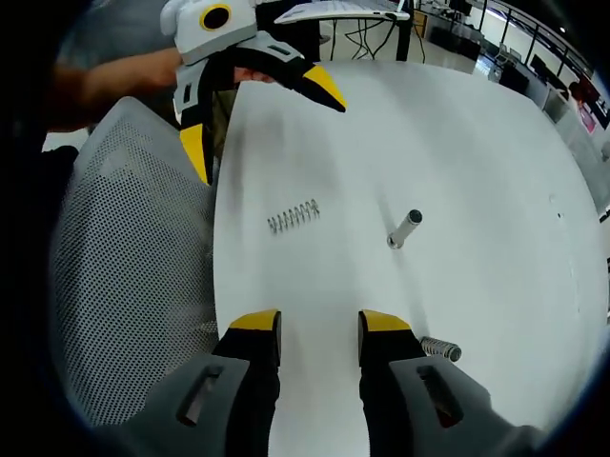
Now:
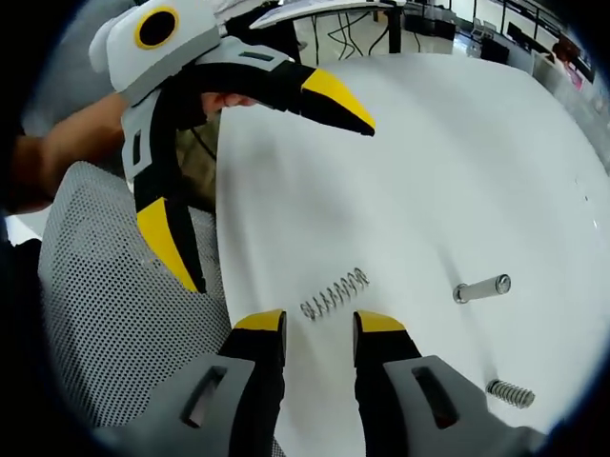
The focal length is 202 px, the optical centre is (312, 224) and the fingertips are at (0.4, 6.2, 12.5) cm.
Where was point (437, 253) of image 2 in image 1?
[377, 199]
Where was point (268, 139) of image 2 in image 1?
[275, 108]
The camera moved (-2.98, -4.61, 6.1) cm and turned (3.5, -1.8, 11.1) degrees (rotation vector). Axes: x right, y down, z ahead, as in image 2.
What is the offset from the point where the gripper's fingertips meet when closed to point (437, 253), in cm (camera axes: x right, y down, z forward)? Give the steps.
In image 1: (377, 199)
Lens distortion: too large to triangulate
Estimated depth ≈ 14.1 cm
Right of the camera ≈ 10.1 cm
Down from the camera ≈ 2.4 cm
From the fingertips = (right, down, depth) − fingertips = (10.1, 2.4, 14.1) − (0.4, 6.2, 12.5) = (9.7, -3.8, 1.6) cm
If I closed now, would that point be between the fingertips? no
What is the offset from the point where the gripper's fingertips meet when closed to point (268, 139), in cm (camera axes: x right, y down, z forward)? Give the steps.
In image 1: (275, 108)
Lens distortion: too large to triangulate
Estimated depth ≈ 23.9 cm
Right of the camera ≈ -5.7 cm
Down from the camera ≈ -11.0 cm
From the fingertips = (right, down, depth) − fingertips = (-5.7, -11.0, 23.9) − (0.4, 6.2, 12.5) = (-6.1, -17.2, 11.4) cm
If I closed now, would that point be between the fingertips? no
